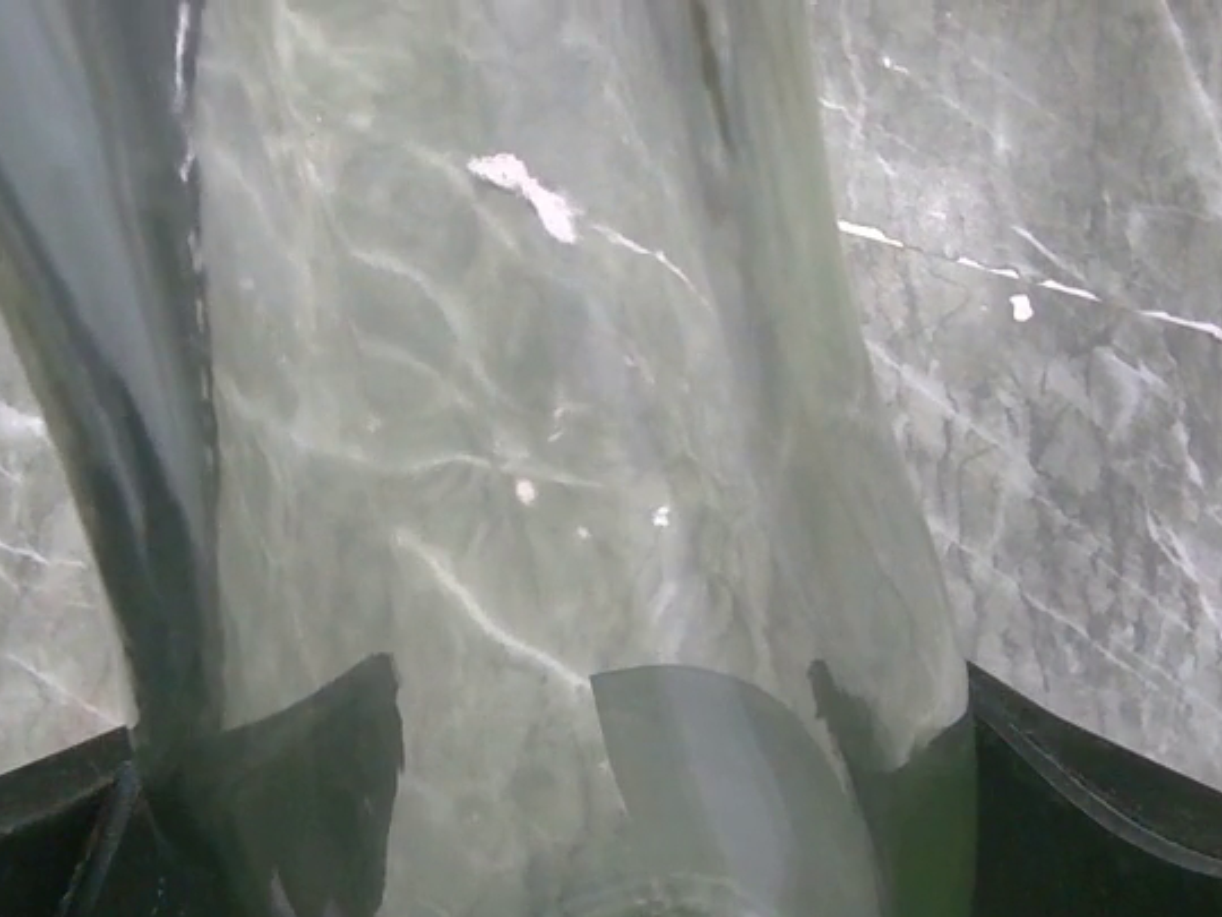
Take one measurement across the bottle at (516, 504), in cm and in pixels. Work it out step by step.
Real size ≈ 19.4 cm
Edges: (114, 602), (884, 415)
Size in pixels = sqrt((884 - 114)^2 + (602 - 415)^2) = 792 px
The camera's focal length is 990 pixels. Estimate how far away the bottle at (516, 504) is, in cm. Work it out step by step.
Distance from the camera = focal length * real size / size in pixels = 990 * 19.4 / 792 = 24.2 cm
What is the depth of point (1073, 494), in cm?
26.4
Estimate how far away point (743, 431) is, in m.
0.252
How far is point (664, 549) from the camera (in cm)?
24.7
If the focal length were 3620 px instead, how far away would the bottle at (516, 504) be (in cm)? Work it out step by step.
Distance from the camera = focal length * real size / size in pixels = 3620 * 19.4 / 792 = 88.7 cm
